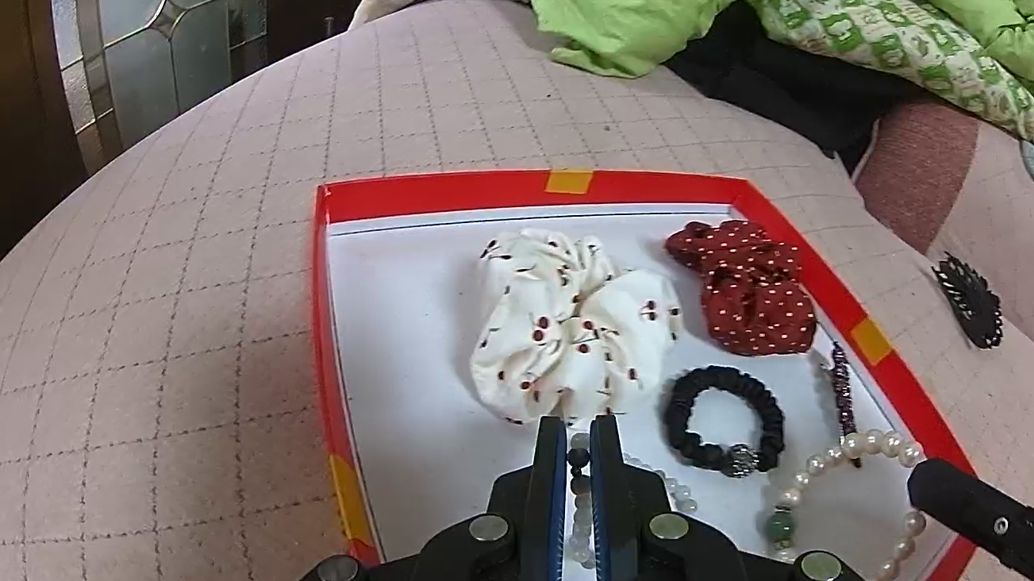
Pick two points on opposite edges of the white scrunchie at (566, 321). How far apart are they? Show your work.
True size ≈ 6.9 cm
Edges: (483, 322), (674, 343)
Size in pixels = sqrt((674 - 483)^2 + (343 - 322)^2) = 192 px
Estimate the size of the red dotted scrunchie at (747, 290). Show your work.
True size ≈ 7.1 cm
Edges: (718, 224), (785, 354)
Size in pixels = sqrt((785 - 718)^2 + (354 - 224)^2) = 146 px
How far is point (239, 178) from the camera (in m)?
0.22
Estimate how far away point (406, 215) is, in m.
0.22
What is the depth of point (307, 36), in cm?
64.8
